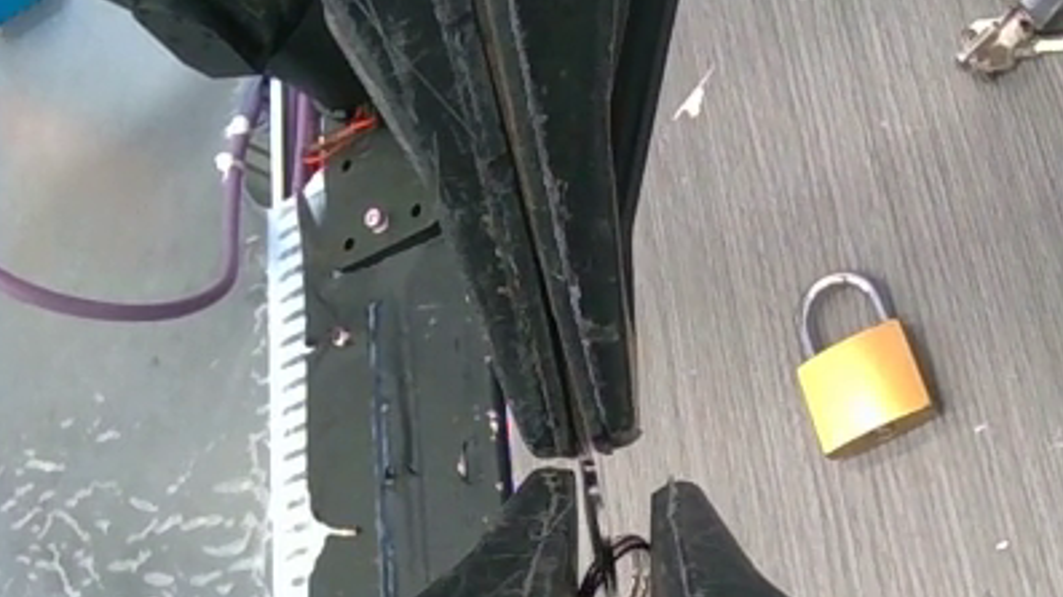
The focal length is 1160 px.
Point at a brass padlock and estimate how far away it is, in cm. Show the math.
Location: (860, 378)
Edge pixels: (798, 381), (907, 338)
Size in pixels = √((907 − 798)² + (381 − 338)²) = 117 px
True size ≈ 3.6 cm
Depth = focal length × true size / size in pixels = 1160 × 3.6 / 117 = 35.7 cm
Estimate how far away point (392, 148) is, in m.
0.51
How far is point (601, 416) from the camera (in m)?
0.14
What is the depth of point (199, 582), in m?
0.52
